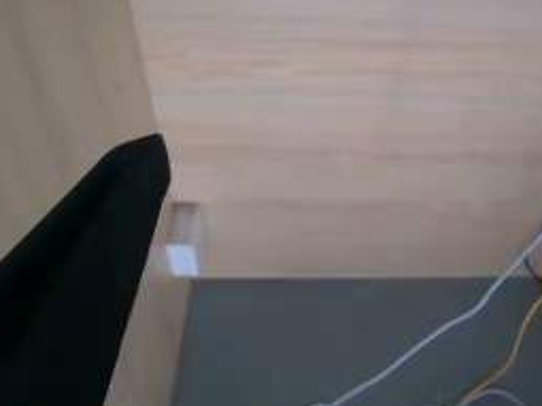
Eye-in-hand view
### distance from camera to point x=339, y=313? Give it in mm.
About 1198 millimeters from the camera.

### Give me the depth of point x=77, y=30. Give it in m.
0.675 meters or so.

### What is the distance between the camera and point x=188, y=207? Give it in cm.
That's 109.2 centimeters.

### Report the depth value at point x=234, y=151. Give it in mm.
1014 millimeters, roughly.

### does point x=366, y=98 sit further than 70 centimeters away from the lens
Yes

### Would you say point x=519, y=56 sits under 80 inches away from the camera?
Yes

